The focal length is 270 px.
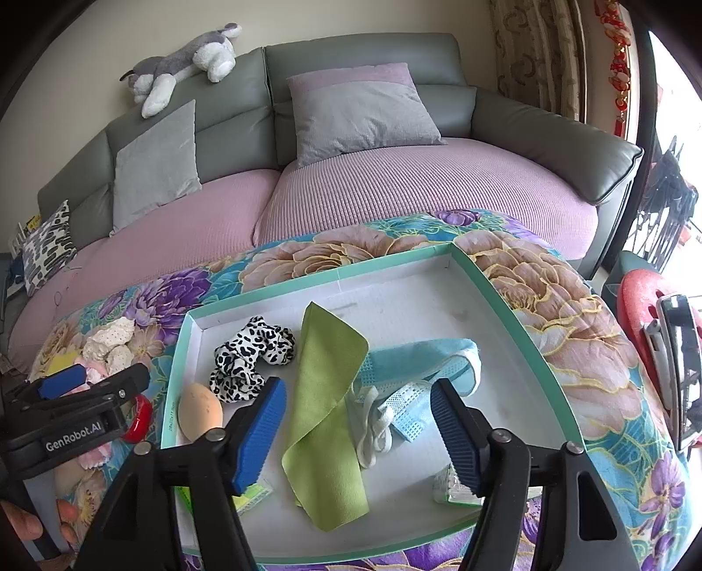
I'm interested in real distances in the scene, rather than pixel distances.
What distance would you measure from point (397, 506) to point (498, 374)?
0.12 m

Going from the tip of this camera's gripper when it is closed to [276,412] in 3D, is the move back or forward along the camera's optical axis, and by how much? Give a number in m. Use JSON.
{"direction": "back", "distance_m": 0.027}

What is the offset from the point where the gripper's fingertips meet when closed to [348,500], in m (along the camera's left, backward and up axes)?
(0.006, -0.003, -0.078)

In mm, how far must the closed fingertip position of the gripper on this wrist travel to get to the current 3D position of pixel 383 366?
53

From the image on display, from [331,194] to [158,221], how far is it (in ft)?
1.57

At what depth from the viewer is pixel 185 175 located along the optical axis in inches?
25.00

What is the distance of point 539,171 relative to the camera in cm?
48.5

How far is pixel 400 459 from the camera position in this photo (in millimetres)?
158

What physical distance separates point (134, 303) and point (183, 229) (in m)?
0.22

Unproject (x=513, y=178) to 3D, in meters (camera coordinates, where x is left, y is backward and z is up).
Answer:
(-0.337, -0.453, 0.280)

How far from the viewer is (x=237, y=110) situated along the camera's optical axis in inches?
27.69

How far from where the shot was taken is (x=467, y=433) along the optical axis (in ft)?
0.24

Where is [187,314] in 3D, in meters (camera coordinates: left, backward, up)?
(0.176, -0.243, -0.005)

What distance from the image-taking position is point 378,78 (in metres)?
0.58

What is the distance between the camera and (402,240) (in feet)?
1.06

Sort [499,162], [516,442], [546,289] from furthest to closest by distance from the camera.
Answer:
[499,162] → [546,289] → [516,442]

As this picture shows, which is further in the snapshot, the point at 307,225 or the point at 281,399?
the point at 307,225

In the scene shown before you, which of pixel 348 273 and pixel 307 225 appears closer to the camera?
pixel 348 273

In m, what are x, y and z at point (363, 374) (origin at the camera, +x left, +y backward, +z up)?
(-0.005, -0.182, -0.044)

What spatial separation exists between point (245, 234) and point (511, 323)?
0.46 metres

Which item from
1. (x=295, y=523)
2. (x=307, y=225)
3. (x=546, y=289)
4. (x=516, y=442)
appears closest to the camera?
(x=516, y=442)

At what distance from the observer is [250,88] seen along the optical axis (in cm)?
68.2

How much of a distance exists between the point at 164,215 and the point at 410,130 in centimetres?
69.6

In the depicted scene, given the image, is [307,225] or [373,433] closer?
[373,433]

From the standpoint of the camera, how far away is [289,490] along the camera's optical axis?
0.497ft

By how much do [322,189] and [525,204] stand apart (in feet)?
1.31

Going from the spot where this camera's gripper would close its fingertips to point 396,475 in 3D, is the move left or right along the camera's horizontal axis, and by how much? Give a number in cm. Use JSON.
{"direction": "right", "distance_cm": 2.6}
